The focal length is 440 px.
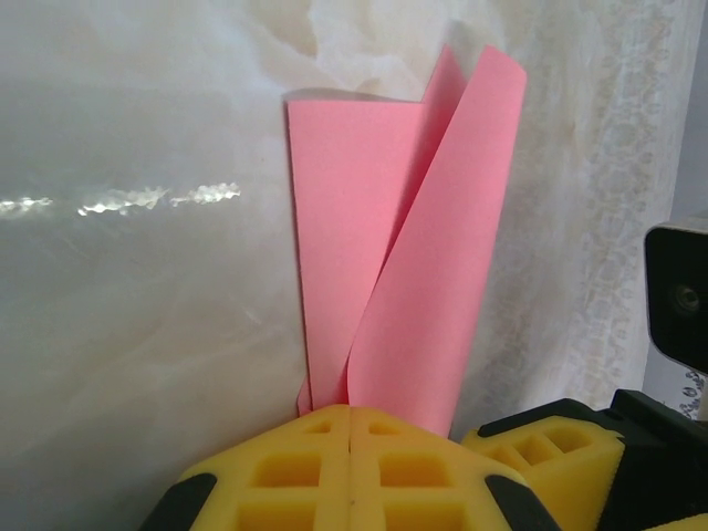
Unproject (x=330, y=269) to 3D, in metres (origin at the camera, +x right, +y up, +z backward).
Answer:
(-0.003, 0.000, -0.086)

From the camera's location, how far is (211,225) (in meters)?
0.066

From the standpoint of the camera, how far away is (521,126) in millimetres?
145

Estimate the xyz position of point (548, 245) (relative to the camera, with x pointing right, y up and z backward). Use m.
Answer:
(0.086, 0.010, -0.185)

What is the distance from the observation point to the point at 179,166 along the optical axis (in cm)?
6.1

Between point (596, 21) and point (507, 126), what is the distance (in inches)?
4.76

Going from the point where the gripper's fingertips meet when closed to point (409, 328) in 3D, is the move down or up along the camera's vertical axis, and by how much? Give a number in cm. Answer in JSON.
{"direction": "up", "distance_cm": 2.1}

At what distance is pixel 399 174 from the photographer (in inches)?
3.84

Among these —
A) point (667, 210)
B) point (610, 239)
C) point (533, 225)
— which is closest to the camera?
point (533, 225)

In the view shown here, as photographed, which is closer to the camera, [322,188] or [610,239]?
[322,188]

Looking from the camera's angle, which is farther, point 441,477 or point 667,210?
point 667,210

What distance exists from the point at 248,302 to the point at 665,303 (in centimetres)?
11.4

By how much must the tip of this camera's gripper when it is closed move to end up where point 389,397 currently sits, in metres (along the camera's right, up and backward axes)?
(0.009, 0.005, -0.004)

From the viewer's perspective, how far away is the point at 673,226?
11.3 cm

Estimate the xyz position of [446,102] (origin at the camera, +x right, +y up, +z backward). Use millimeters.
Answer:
(25, 42, -108)

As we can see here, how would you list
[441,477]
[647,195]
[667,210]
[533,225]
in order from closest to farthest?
[441,477] < [533,225] < [647,195] < [667,210]

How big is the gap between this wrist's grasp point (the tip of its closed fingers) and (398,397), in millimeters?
13

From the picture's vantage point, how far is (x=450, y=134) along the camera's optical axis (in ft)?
0.341

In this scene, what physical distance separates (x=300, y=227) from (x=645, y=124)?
322mm

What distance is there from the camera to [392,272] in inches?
3.82

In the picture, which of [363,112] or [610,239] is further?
[610,239]

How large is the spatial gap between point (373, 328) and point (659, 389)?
64.4 cm

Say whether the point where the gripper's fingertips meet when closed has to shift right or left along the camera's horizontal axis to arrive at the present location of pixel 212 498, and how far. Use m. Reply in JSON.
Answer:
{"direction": "left", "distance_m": 0.019}

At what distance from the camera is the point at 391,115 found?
9.3 centimetres

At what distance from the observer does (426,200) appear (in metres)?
0.101

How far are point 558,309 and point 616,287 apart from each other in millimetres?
137

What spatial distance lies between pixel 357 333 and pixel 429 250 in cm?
2.6
